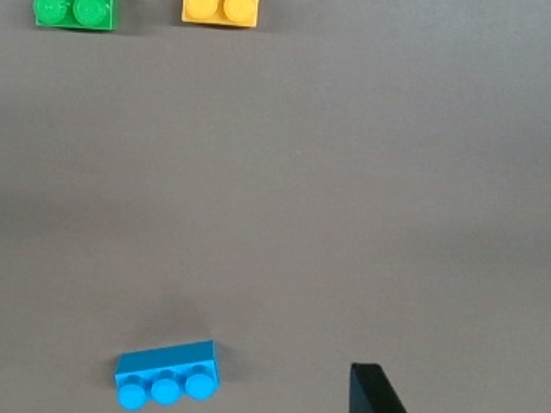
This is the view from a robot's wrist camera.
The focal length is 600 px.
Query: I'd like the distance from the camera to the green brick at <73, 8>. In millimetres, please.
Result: Approximately 457 millimetres
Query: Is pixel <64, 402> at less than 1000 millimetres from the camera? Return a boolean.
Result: True
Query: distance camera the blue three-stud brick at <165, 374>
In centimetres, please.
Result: Approximately 57.9 centimetres
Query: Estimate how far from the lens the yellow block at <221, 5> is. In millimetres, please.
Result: Approximately 479 millimetres
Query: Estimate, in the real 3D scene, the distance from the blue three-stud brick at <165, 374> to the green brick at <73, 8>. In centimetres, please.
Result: Approximately 34.5 centimetres
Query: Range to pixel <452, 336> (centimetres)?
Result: Approximately 63.7 centimetres
